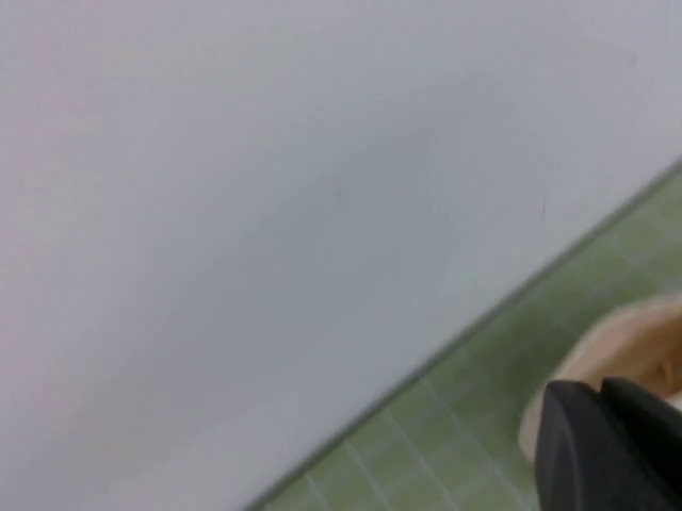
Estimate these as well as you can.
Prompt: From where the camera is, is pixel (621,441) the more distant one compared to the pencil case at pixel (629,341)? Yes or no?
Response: no

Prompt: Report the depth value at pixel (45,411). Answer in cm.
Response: 40.1cm.

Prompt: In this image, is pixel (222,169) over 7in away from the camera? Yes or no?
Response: yes

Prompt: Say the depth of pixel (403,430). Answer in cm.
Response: Looks like 63.0cm.

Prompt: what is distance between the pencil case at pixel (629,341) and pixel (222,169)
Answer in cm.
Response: 35.7cm or so.

